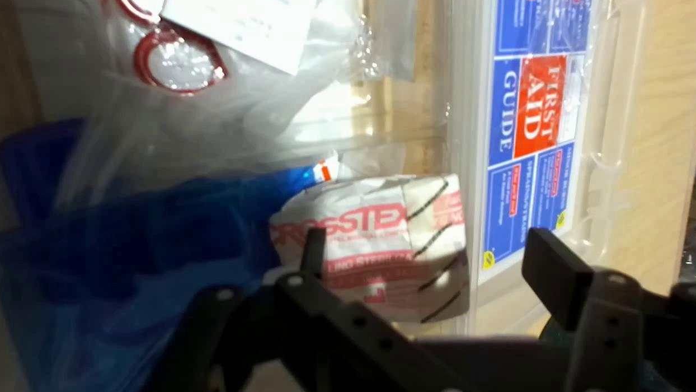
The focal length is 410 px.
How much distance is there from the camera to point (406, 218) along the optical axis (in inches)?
6.31

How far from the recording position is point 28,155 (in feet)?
0.397

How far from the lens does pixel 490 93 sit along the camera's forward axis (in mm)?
205

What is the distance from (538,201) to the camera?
0.265 meters

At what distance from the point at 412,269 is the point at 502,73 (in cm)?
11.3

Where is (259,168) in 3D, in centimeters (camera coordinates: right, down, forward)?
(-3.6, -1.1, 17.0)

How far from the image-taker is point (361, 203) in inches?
6.22

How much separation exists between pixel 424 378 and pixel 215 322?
0.172ft

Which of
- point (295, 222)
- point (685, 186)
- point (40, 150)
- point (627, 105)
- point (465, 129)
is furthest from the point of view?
point (685, 186)

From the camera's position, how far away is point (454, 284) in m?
0.172

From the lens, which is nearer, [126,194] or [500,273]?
[126,194]

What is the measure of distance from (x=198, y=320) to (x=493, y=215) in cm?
18.2

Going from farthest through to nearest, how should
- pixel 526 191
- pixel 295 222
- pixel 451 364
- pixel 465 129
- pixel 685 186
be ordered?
pixel 685 186, pixel 526 191, pixel 465 129, pixel 295 222, pixel 451 364

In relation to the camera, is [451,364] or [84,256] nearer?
[451,364]

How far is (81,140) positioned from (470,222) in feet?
0.581

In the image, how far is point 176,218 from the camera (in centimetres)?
14.5

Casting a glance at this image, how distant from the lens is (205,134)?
0.513 feet

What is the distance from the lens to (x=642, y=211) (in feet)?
1.156

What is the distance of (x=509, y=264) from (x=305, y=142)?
16.5cm

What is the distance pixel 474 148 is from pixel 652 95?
0.660ft

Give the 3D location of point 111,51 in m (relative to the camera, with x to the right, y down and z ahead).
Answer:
(-0.080, -0.049, 0.139)

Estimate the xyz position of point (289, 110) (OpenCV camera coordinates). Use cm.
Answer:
(-2.4, -3.6, 17.1)

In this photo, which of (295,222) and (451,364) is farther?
(295,222)
